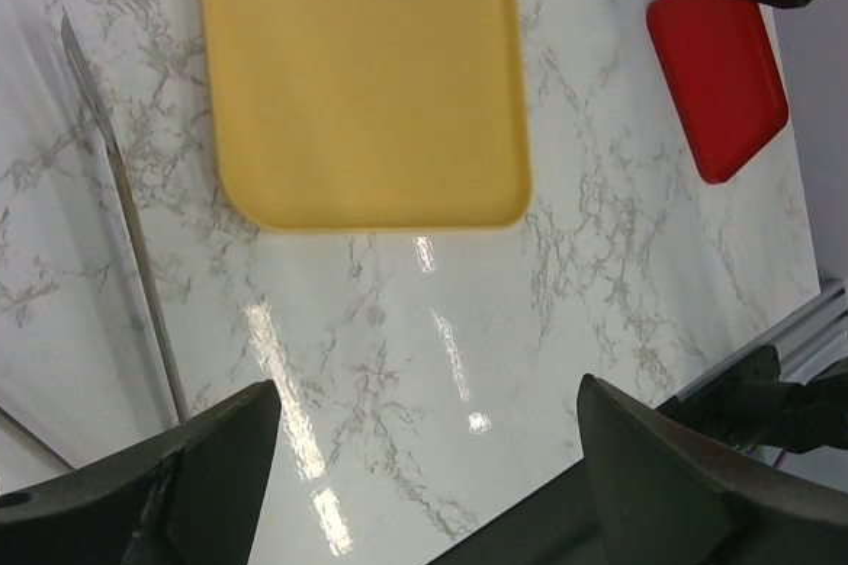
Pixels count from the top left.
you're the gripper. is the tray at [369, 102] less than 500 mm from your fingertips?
yes
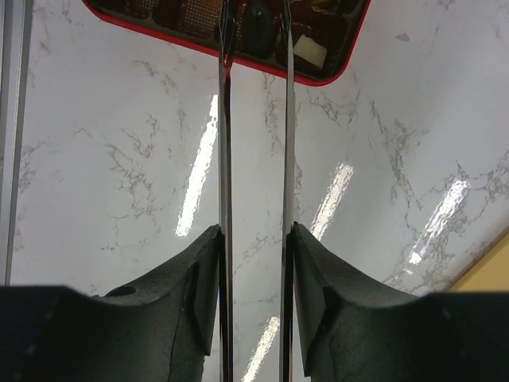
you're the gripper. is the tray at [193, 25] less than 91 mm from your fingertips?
no
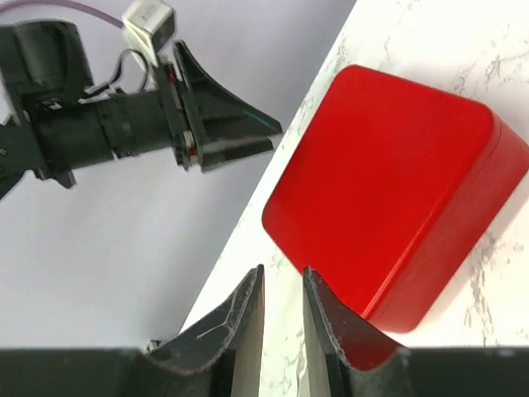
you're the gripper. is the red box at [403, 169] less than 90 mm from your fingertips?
no
